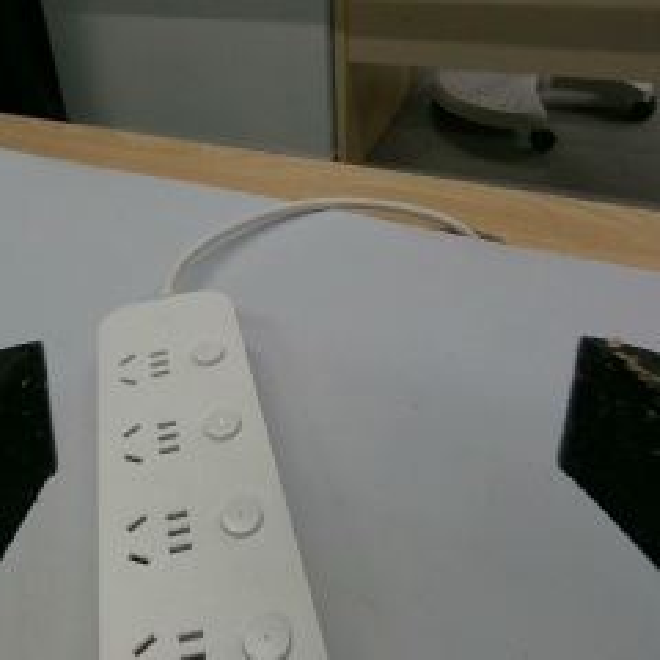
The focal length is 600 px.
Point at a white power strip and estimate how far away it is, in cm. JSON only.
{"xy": [199, 482], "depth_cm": 22.1}
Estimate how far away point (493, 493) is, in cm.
24.0
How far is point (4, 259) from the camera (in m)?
0.408
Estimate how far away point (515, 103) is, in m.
1.755
